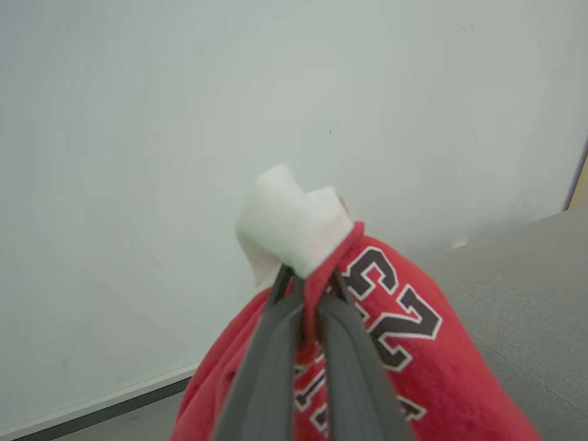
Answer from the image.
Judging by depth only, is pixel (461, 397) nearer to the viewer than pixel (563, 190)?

yes

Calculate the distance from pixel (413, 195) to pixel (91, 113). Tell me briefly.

~79.6 centimetres

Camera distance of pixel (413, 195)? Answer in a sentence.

I'd say 88.6 centimetres.

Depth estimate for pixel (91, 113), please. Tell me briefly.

Roughly 48.5 centimetres.

